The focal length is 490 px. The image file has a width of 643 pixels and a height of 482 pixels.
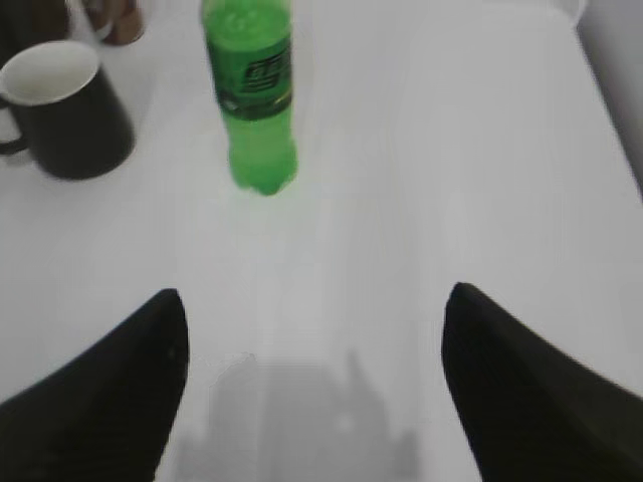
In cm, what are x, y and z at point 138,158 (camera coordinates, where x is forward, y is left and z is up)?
(46.1, 17.3, 6.0)

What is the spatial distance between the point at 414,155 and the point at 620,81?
0.27 metres

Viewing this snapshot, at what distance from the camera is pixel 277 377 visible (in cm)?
34.0

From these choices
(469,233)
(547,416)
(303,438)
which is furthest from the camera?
(469,233)

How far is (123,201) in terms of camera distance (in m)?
0.43

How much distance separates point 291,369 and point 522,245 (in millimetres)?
208

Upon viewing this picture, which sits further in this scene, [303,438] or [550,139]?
[550,139]

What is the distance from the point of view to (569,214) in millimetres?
416

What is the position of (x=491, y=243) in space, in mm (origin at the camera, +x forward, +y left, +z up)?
(400, -136, -17)

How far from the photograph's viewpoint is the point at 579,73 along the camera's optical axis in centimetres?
51.8

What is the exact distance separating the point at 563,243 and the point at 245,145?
263 millimetres

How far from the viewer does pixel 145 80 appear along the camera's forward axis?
1.719ft

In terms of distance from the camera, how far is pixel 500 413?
9.4cm

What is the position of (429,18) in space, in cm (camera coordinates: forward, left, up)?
(57.9, -12.3, 23.8)

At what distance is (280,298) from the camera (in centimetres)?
37.5

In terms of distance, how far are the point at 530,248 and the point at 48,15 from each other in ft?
1.66

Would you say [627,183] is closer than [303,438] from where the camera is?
No

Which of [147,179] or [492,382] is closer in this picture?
[492,382]

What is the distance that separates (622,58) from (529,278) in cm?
33.2

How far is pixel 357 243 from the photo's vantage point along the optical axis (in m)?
0.40

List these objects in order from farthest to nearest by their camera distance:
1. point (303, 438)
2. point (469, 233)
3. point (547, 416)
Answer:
point (469, 233), point (303, 438), point (547, 416)

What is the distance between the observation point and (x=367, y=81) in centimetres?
51.8

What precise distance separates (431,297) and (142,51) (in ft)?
1.37
